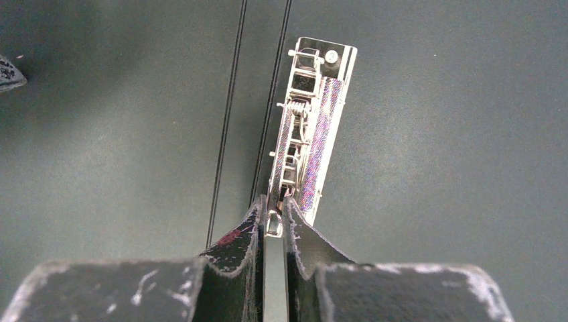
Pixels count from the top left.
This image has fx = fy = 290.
From the wrist camera view, how far is the metal clip at pixel x=324, y=60 from the fingertips, in m? 0.073
